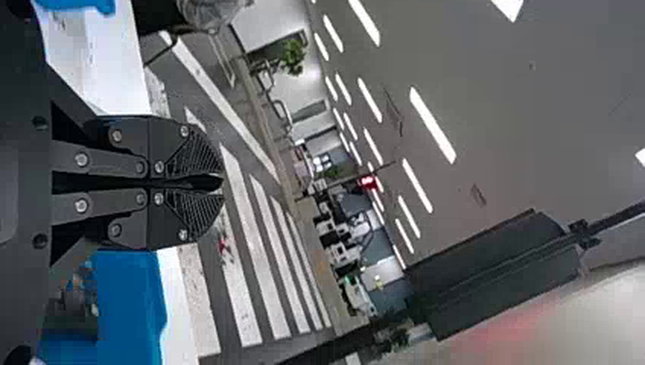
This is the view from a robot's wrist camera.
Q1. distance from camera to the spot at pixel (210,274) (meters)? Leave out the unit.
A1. 2.297

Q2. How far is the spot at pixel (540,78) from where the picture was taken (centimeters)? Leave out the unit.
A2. 244.7

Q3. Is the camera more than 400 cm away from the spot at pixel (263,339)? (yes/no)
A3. No.

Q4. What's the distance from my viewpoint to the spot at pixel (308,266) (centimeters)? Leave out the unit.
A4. 619.0

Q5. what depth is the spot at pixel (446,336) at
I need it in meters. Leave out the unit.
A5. 1.439

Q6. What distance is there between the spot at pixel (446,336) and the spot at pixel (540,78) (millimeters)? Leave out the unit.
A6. 2067

